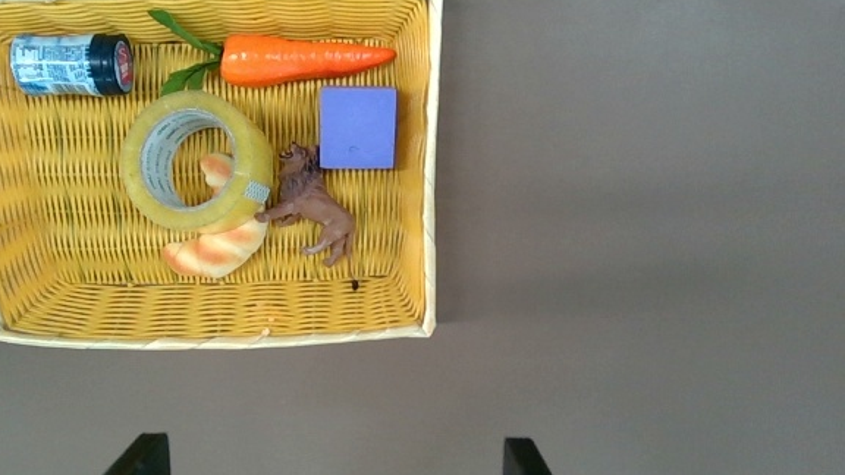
Prompt: Euclidean distance, fingertips → the carrot at column 255, row 62?
Response: About 14.6 in

Prompt: How far across, left or right, is the tape at column 172, row 118 from the jaws?
Response: Left: 6.1 in

Prompt: Measured only along the gripper's pointing direction, how far away from the fingertips is the purple block at column 357, row 116?
Response: About 11.8 in

Prompt: Where is the purple block at column 357, row 116 vertically relative to where my hand is pointing, in the wrist camera image?
Response: Up: 5.0 in

Prompt: Tool tip moves 5 in along its heading. Still short of the tape at column 172, row 118 afterwards?
Response: Yes

